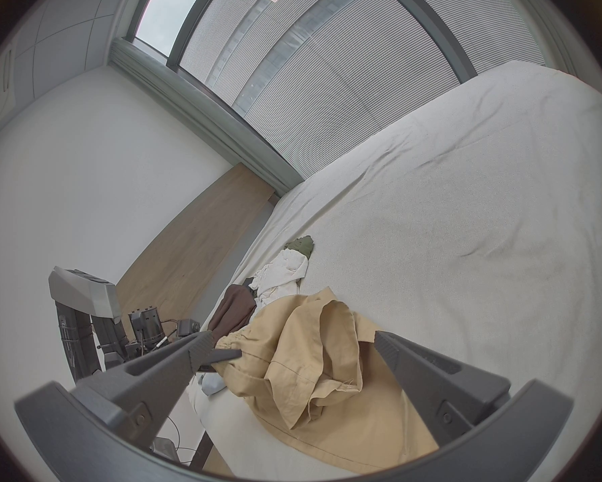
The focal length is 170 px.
[request] What depth would a depth sensor at the camera report for point 422,156?
[reply] 42.0cm
[request] Depth-wise, point 203,121 or point 412,184: which comes first?
[reply] point 412,184
[request] From the camera's point of view, is point 269,133 more than 72cm away?
[reply] yes
